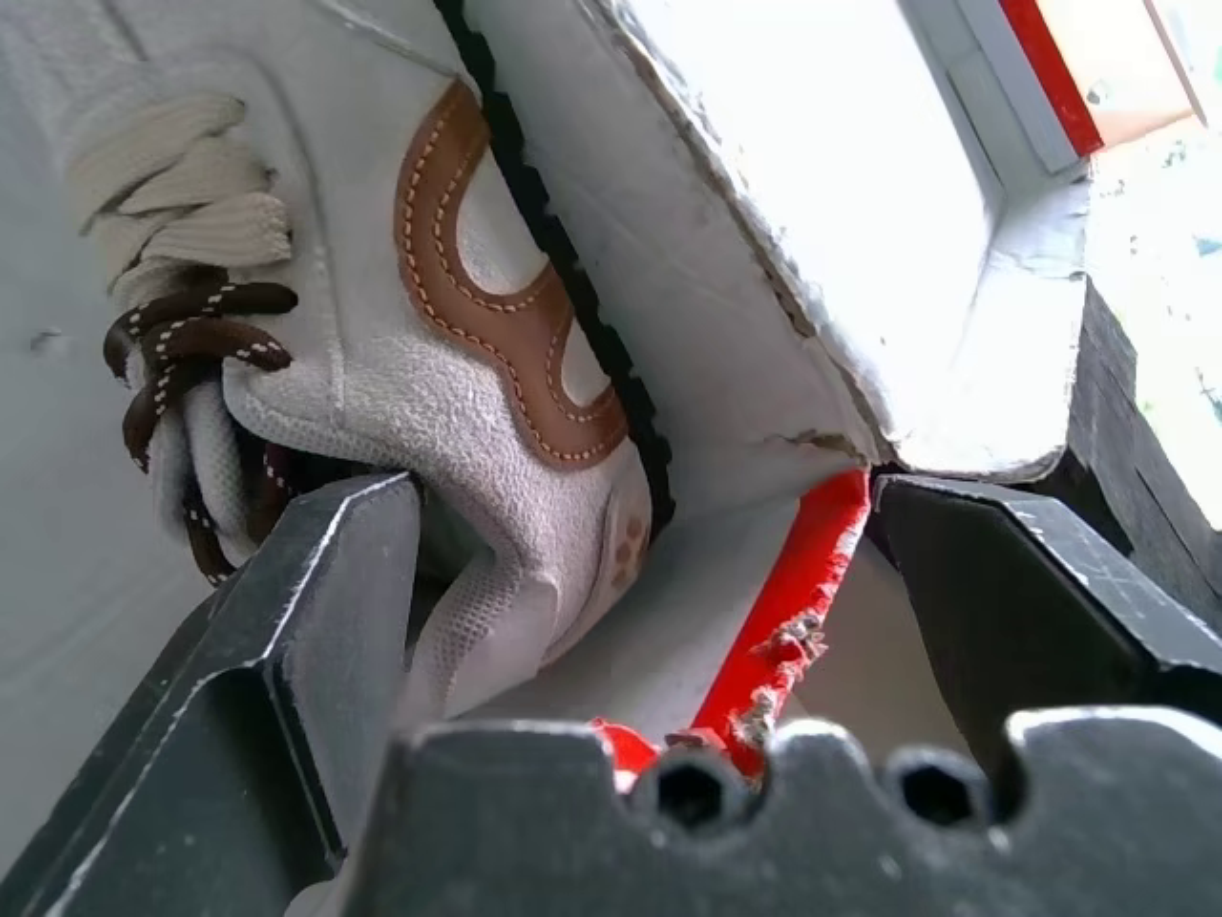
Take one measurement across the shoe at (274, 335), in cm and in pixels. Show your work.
Physical size ≈ 6.1 cm
Edges: (126, 412), (518, 210)
Apparent size = √((518 − 126)² + (412 − 210)²) = 441 px
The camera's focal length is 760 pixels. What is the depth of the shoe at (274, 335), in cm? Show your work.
Distance = focal length × physical size ÷ apparent size = 760 × 6.1 ÷ 441 = 10.5 cm
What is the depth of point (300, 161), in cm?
10.2
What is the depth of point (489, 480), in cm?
10.2
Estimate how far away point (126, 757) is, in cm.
5.4
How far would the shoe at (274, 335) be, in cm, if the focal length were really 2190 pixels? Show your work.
Distance = focal length × physical size ÷ apparent size = 2190 × 6.1 ÷ 441 = 30.3 cm
